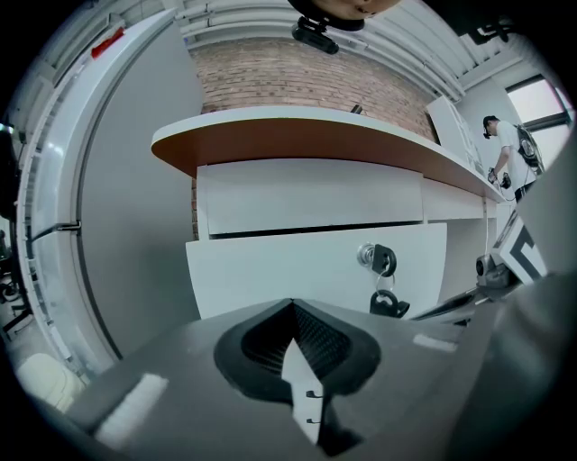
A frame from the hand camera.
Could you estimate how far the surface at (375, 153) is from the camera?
12.2cm

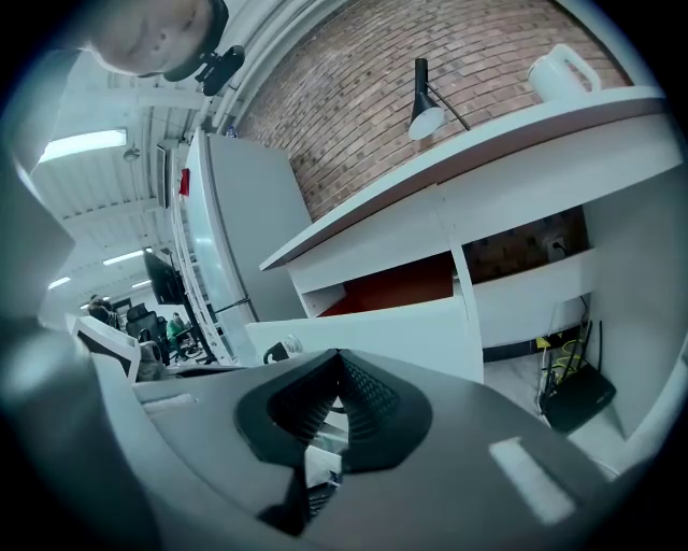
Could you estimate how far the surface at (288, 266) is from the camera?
35.7cm

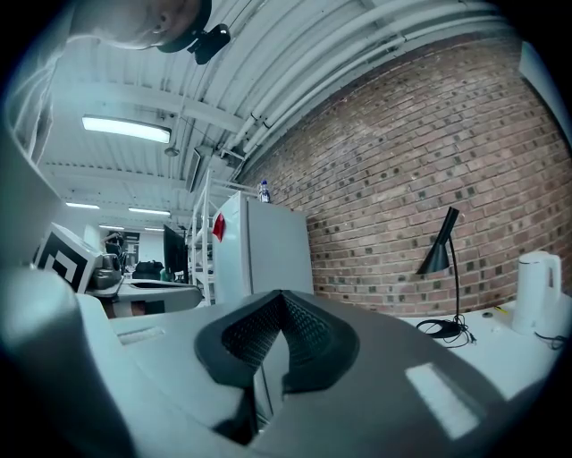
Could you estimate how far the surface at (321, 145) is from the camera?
101.2cm

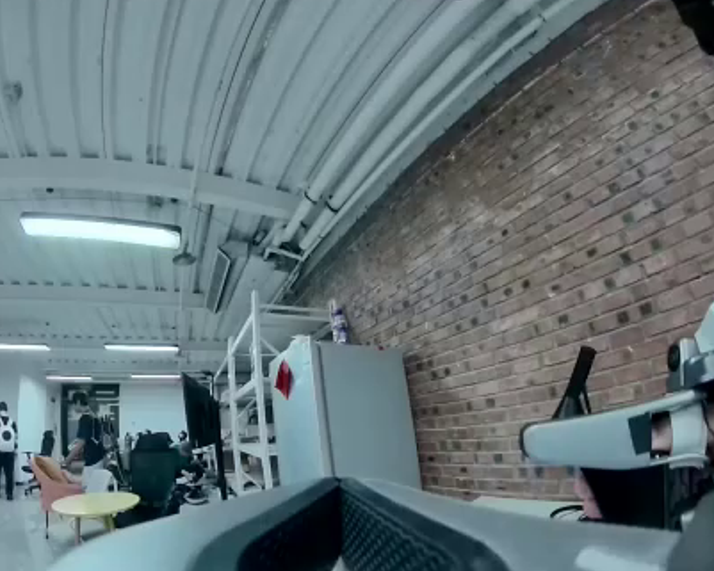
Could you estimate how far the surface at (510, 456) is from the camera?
83.1cm

